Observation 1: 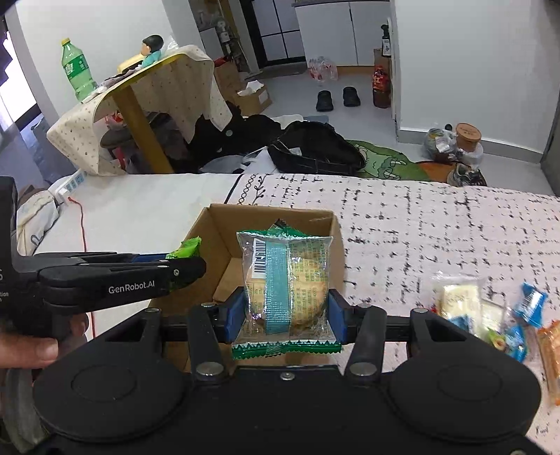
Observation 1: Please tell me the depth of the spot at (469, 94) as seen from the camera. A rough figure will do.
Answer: 90 cm
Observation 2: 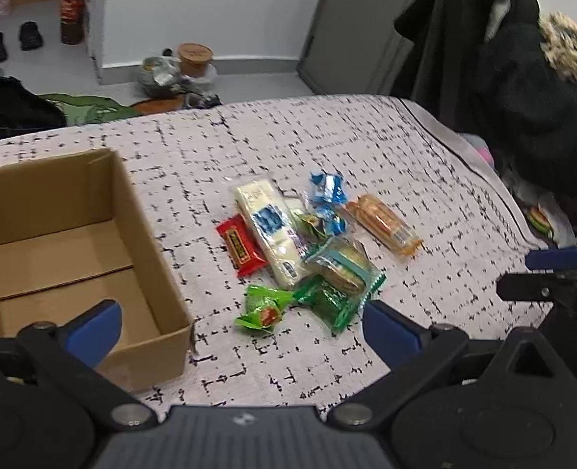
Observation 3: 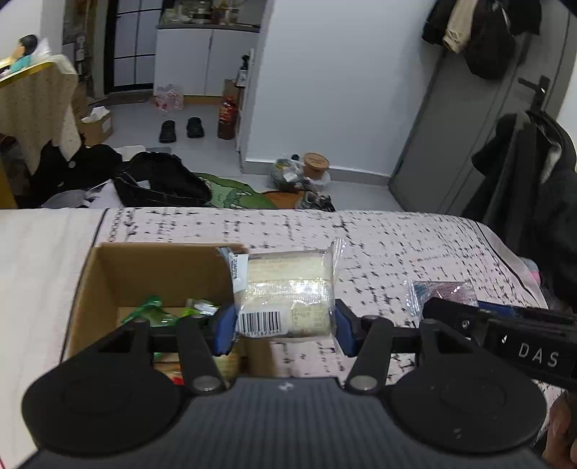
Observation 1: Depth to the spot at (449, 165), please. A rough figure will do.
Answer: 102 cm
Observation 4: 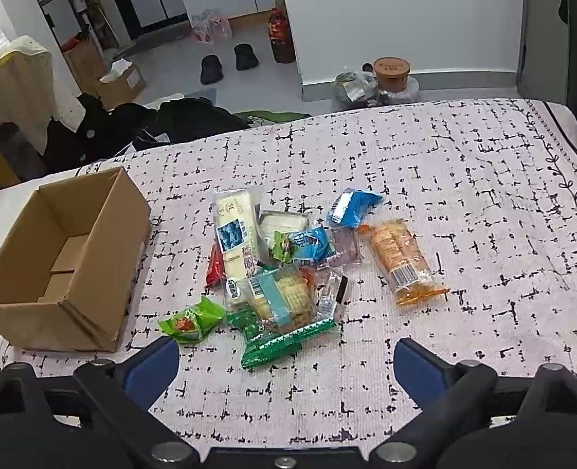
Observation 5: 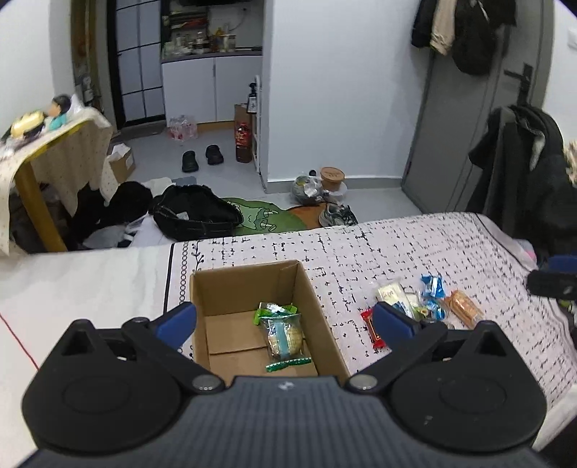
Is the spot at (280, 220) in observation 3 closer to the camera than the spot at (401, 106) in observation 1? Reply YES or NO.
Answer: YES
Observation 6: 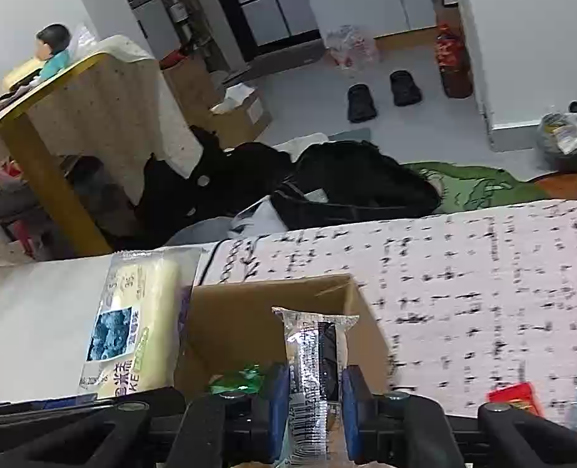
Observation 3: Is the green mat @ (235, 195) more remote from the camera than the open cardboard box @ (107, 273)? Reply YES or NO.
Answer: YES
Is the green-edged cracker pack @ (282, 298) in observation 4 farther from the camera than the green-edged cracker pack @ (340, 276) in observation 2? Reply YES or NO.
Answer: NO
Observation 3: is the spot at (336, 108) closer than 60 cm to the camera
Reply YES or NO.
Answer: NO
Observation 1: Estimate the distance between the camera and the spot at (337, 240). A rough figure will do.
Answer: 25 cm
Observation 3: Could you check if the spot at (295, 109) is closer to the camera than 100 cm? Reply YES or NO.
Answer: NO
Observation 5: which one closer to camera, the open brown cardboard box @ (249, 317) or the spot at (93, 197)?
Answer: the open brown cardboard box @ (249, 317)
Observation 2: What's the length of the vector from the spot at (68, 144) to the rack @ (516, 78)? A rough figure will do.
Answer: 75 cm
